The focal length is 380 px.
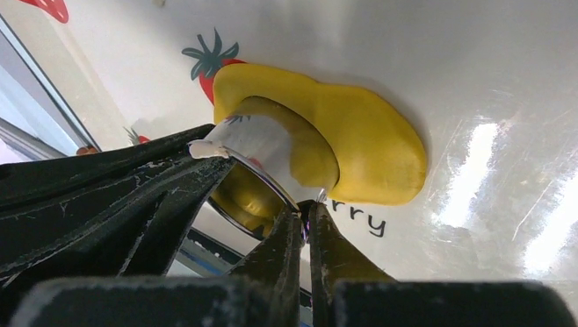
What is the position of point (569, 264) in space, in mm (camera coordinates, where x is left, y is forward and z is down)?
(-94, 120, 34)

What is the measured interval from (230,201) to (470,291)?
0.148 metres

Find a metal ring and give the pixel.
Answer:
(259, 141)

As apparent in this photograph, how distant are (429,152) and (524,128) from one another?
3.1cm

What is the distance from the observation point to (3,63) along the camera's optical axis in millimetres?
336

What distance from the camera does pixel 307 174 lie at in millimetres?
137

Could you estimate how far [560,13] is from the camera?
0.234 feet

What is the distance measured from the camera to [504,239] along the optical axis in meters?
0.130

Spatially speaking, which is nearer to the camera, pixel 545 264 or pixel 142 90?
pixel 545 264

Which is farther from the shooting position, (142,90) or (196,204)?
(142,90)

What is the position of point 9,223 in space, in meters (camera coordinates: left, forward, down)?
(0.080, 0.112, 0.017)

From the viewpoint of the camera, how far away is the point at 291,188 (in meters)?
0.132

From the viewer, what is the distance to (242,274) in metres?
0.081

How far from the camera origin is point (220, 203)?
0.175 m

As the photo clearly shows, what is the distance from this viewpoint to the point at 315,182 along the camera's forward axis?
0.141 meters

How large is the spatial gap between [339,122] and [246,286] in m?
0.100

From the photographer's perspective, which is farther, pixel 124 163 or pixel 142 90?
pixel 142 90

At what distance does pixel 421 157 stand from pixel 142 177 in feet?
0.320
